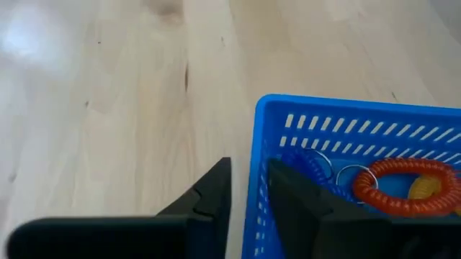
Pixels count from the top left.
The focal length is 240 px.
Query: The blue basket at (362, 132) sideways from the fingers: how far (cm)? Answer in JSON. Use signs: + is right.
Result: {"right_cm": 6.7}
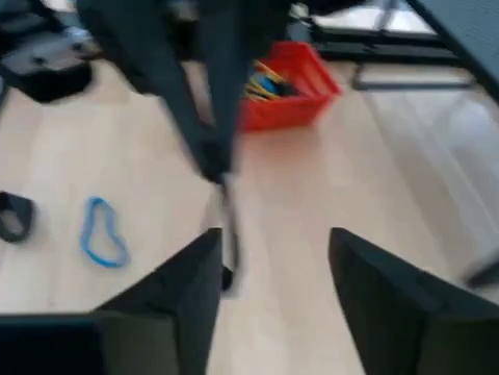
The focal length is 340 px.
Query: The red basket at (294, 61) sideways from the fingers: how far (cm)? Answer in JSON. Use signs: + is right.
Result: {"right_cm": 5.5}
